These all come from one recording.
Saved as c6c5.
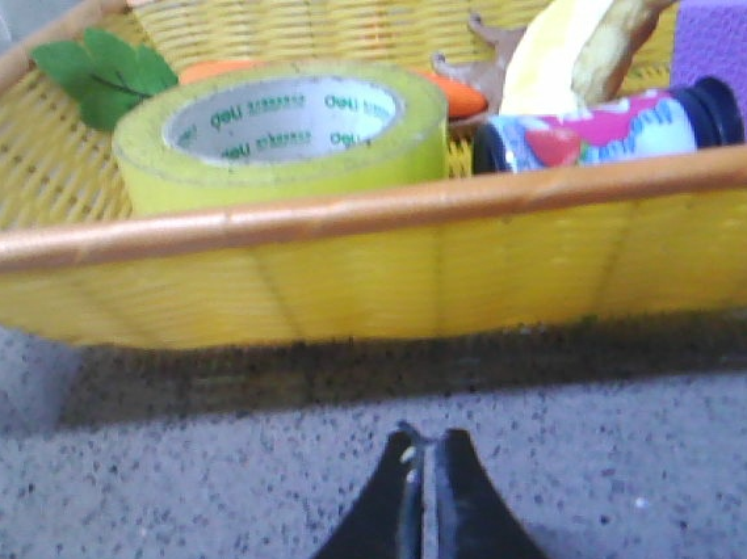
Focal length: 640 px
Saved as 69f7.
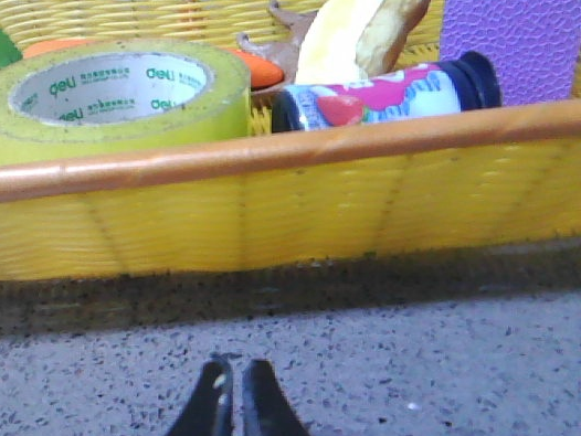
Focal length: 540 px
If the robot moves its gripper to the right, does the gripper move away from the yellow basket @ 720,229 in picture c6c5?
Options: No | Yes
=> No
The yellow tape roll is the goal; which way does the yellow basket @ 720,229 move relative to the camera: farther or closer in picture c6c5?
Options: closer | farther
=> farther
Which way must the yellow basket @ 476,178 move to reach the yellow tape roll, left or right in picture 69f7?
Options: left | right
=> left
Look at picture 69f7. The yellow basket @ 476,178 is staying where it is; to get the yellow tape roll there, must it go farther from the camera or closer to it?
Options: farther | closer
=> closer
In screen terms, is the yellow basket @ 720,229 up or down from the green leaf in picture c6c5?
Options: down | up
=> down
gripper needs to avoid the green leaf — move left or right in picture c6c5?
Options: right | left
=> right
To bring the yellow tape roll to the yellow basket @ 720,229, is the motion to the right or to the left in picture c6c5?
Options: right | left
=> right
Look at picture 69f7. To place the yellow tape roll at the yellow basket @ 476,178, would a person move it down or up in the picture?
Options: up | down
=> down
